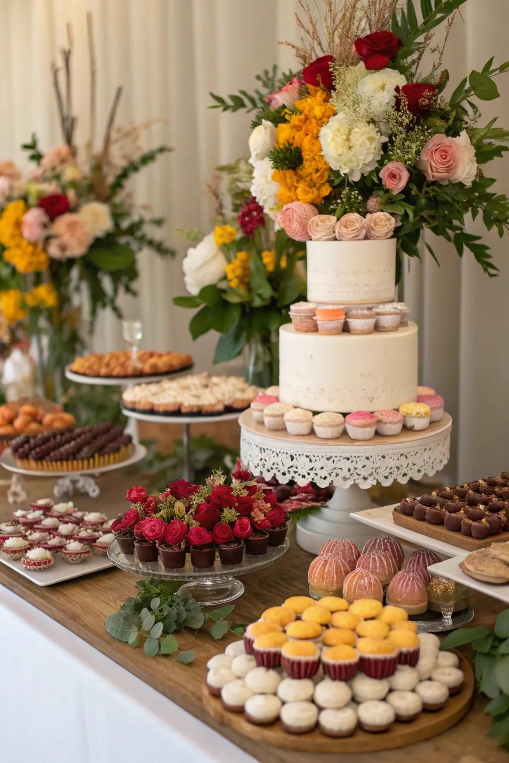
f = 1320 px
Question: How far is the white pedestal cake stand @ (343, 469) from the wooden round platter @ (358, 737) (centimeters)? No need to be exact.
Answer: Looks like 58 centimeters.

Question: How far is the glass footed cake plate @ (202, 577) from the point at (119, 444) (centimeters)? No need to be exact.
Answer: Looks like 80 centimeters.

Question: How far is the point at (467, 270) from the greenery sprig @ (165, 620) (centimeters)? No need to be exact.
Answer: Looks like 112 centimeters.

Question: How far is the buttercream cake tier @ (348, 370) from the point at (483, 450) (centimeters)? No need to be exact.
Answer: Looks like 66 centimeters.

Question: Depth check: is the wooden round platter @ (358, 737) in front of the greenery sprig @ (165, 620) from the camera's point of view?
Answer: Yes

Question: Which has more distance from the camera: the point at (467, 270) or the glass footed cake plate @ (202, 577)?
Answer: The point at (467, 270) is the more distant one.

